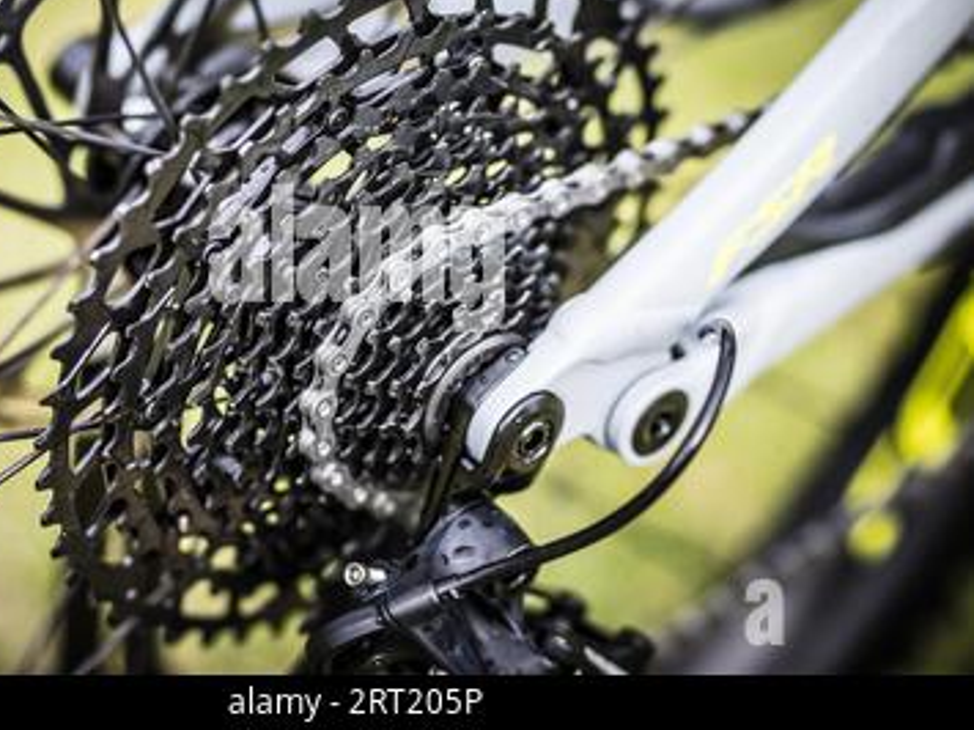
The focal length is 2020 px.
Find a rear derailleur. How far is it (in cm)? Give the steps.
Location: (465, 618)
Edges: (336, 605), (646, 638)
Apparent size = √((646 - 336)² + (638 - 605)²) = 312 px
Physical size ≈ 7.5 cm
Distance from the camera = focal length · physical size / apparent size = 2020 · 7.5 / 312 = 48.6 cm
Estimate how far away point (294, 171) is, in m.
0.445
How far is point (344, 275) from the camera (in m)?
0.466
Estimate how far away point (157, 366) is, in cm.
45.5
